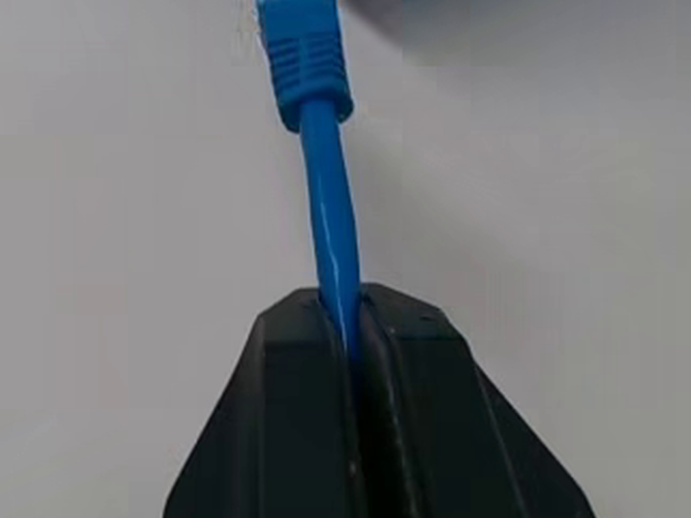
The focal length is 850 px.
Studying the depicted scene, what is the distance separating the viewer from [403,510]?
66mm

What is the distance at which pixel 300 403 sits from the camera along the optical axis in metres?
0.070

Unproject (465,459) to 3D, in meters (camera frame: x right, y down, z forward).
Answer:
(0.009, 0.015, 0.067)

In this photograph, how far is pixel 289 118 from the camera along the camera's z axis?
0.115 meters

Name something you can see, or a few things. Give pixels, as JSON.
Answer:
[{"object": "blue cable", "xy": [319, 185]}]

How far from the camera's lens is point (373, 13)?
0.204m

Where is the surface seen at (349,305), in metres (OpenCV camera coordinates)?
(0.000, 0.005, 0.090)

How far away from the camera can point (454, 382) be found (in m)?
0.073

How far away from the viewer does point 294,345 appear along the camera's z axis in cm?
7.7

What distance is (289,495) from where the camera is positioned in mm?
62

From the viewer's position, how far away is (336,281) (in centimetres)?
9.3
